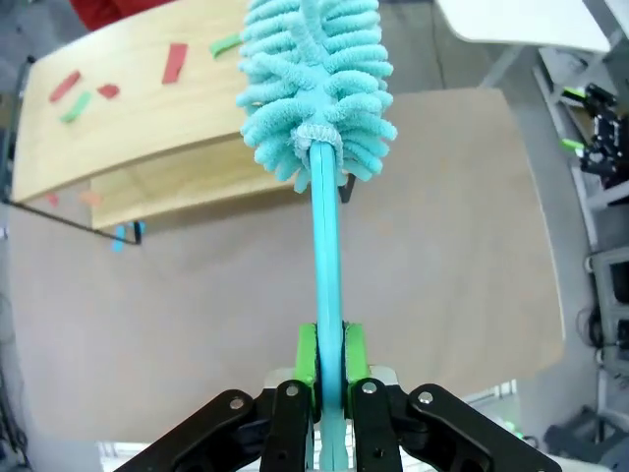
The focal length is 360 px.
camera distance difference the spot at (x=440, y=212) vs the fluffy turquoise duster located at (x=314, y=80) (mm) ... 506
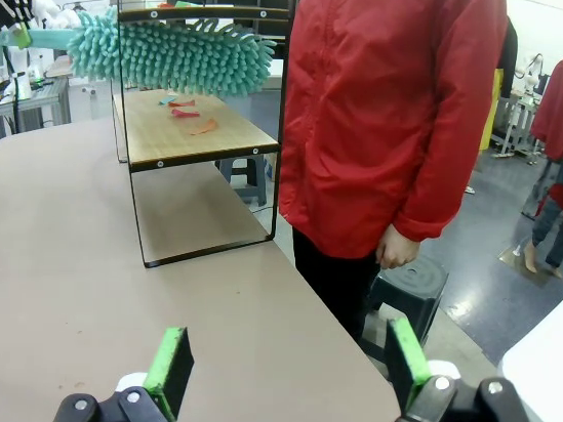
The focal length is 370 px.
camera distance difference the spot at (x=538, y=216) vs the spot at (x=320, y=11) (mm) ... 1173
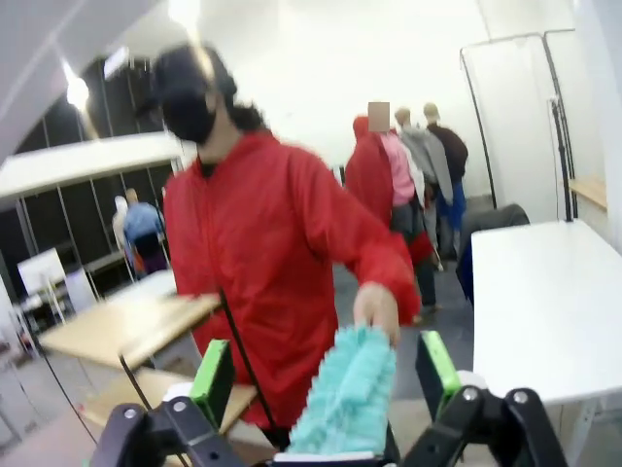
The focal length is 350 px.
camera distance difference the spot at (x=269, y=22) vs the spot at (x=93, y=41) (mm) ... 3529
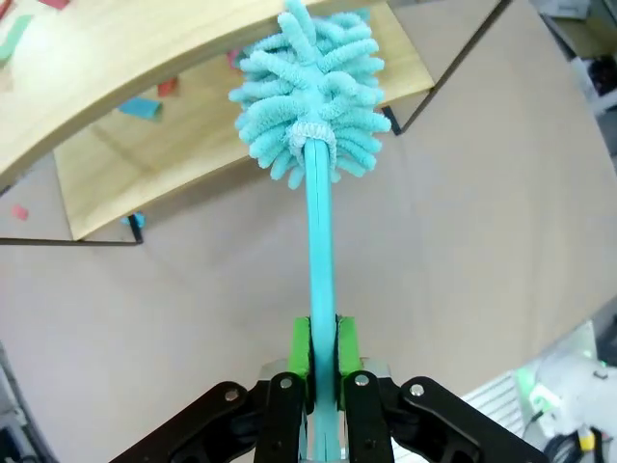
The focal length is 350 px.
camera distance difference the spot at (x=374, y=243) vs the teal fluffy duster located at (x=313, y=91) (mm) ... 337
